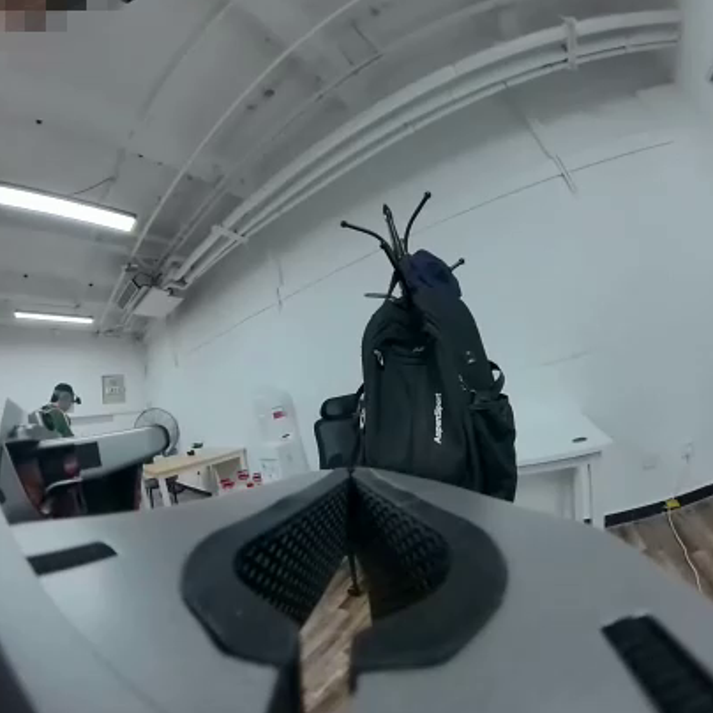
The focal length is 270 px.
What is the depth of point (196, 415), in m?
3.320
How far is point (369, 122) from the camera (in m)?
1.364
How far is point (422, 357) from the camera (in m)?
0.588
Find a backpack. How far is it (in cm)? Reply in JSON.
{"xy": [436, 412], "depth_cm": 49.7}
